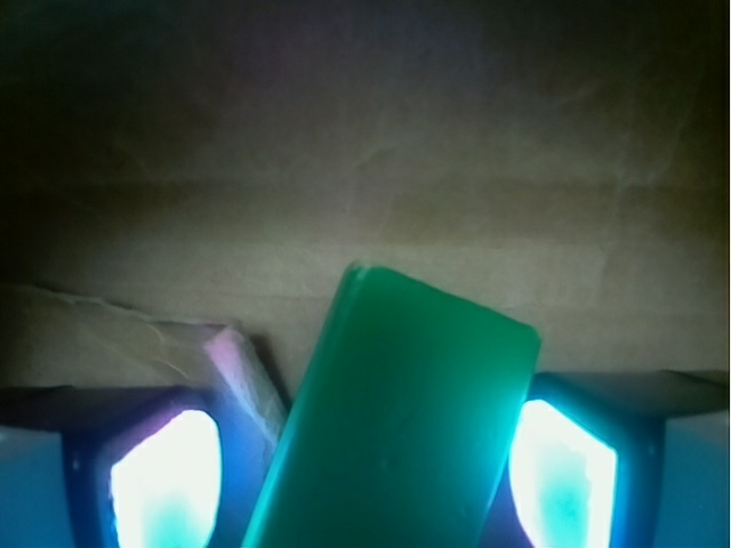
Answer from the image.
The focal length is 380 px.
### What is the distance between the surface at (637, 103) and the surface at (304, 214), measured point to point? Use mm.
81 millimetres

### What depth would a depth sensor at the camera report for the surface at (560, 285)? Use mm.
80 millimetres

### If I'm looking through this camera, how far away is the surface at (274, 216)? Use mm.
84 millimetres

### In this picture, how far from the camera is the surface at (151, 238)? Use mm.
84 millimetres

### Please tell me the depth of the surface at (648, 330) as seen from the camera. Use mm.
78 millimetres

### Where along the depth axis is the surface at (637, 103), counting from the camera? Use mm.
81 millimetres

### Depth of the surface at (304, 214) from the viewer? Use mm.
84 millimetres

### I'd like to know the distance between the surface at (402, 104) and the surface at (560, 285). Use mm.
53 millimetres

